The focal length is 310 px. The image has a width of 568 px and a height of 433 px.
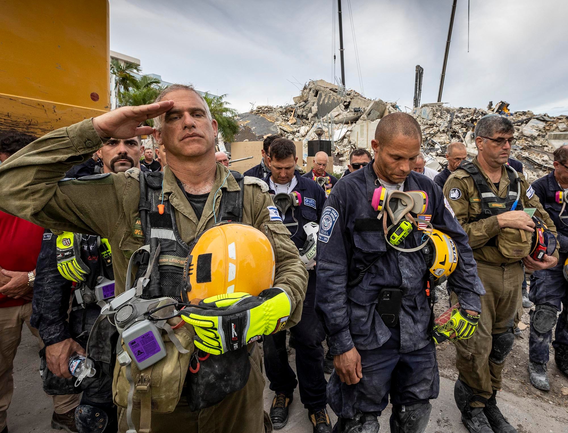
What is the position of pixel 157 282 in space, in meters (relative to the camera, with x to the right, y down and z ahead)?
(-0.63, 0.33, 1.54)

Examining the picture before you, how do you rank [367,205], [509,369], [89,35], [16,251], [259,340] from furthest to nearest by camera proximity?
[509,369] > [89,35] > [16,251] > [367,205] > [259,340]

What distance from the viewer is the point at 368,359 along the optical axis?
219cm

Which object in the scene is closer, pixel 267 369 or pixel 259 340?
pixel 259 340

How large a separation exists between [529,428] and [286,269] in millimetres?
3245

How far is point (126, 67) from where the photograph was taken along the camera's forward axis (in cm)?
2620

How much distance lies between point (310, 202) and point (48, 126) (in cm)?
287

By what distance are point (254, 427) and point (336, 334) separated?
2.48ft

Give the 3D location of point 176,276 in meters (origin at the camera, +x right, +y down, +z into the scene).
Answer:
(-0.55, 0.31, 1.58)

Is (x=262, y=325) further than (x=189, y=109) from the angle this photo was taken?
No

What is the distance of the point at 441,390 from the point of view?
357cm

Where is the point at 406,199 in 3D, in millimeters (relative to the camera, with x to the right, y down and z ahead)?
(871, -124, 2180)

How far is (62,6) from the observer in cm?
306

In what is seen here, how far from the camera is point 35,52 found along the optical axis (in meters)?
2.98

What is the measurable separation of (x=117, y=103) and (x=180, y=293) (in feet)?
98.8

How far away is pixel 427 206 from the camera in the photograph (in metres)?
2.36

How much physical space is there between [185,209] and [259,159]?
33.2 ft

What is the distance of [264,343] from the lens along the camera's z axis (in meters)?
3.33

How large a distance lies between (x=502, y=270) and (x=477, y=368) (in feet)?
3.24

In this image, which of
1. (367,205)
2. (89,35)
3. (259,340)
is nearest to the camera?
(259,340)

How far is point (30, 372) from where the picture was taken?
3951mm

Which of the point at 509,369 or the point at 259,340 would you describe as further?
the point at 509,369

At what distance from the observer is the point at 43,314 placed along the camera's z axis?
2.24 meters
